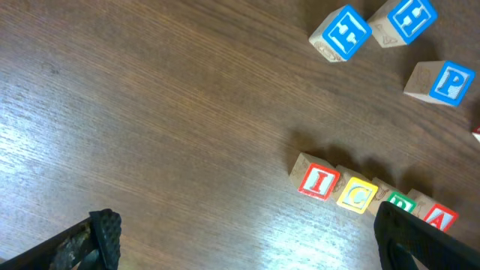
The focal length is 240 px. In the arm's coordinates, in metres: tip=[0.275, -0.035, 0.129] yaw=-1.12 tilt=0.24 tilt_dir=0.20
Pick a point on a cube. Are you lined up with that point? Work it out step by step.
Cube: at (340, 34)
Where the gripper would land: (230, 138)
Error right in the picture ≈ 0.084 m
Error up in the picture ≈ 0.088 m
Picture right, in the arm's axes = (cos(yaw), sin(yaw)) = (cos(-1.12), sin(-1.12)) = (0.436, -0.900)
Picture up, in the arm's axes = (-sin(yaw), cos(yaw)) = (0.900, 0.436)
Move = error right × picture right + error up × picture up = 0.084 × (0.436, -0.900) + 0.088 × (0.900, 0.436) = (0.116, -0.037) m
Target = tip + move = (0.275, -0.035) + (0.116, -0.037) = (0.391, -0.072) m
Distance to move = √(0.116² + (-0.037)²) = 0.122 m
Lined up (within 0.02 m)? 0.122 ≥ 0.02, so no
